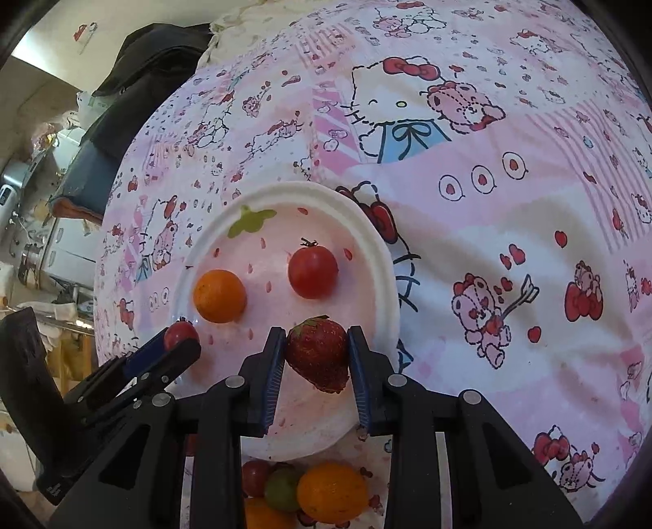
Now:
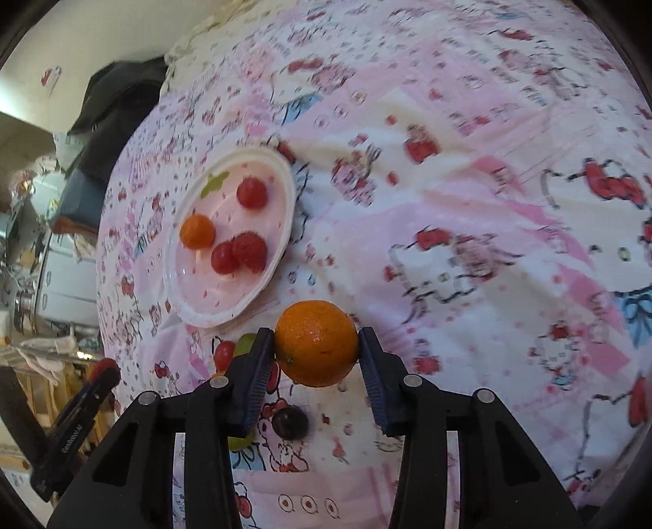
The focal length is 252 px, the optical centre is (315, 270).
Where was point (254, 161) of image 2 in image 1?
[322, 211]
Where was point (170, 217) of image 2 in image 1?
[184, 250]
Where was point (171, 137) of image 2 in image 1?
[201, 121]
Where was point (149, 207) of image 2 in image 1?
[160, 213]
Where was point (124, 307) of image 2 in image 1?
[122, 335]
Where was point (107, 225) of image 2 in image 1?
[112, 218]
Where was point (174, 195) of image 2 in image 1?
[192, 213]
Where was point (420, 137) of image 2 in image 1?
[587, 288]
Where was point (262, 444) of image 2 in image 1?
out of view
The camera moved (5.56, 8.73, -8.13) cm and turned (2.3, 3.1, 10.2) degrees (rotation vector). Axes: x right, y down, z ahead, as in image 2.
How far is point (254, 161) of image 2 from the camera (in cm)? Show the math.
Match in image 1: (322, 211)
Lens distortion: too large to triangulate
Estimated depth ≈ 25.0 cm
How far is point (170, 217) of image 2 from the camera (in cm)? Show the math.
Match in image 1: (184, 250)
Lens distortion: too large to triangulate
Estimated depth ≈ 30.7 cm
